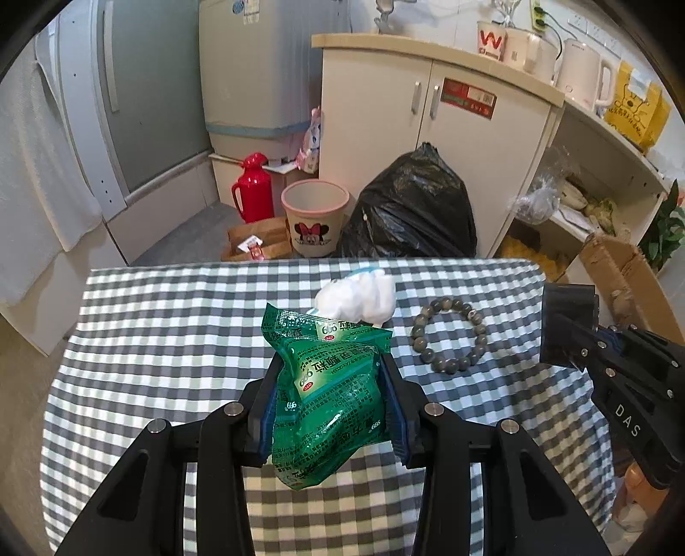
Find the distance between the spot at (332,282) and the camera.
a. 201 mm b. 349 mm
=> a
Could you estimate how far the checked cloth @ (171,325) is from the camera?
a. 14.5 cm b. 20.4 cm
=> b
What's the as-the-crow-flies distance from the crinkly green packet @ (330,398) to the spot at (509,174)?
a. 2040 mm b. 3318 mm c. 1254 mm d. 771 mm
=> d
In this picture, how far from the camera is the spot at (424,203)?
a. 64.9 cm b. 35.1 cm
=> a
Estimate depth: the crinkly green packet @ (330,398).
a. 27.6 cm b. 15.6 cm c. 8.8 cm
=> c
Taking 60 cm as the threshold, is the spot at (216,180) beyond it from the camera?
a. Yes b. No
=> a
